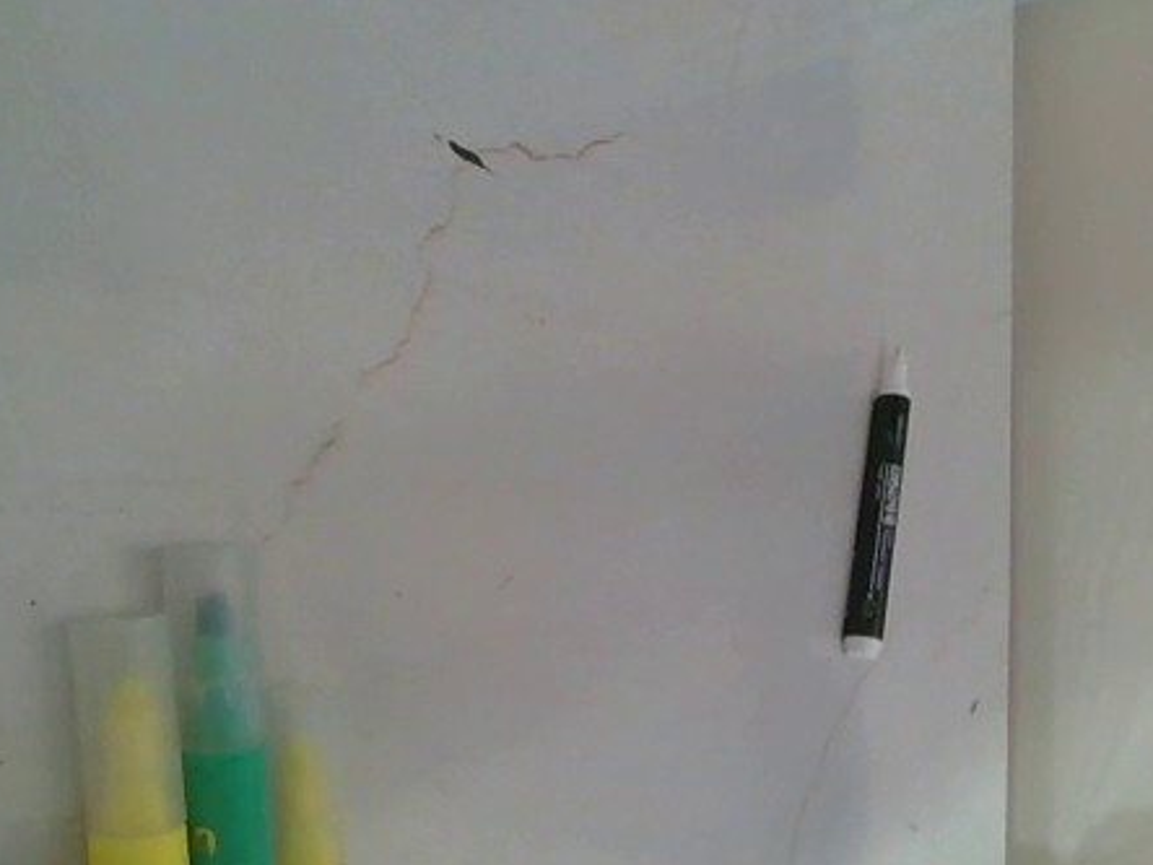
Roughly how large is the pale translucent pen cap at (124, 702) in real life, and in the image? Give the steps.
Real size ≈ 3.6 cm
Edge pixels: (117, 617), (135, 835)
Size in the image = √((135 − 117)² + (835 − 617)²) = 219 px
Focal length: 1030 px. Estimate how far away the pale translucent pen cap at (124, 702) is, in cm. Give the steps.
Depth = focal length × real size ÷ size in the image = 1030 × 3.6 ÷ 219 = 16.9 cm
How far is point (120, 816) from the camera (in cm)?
16.4
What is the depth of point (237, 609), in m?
0.187
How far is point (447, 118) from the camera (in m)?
0.230
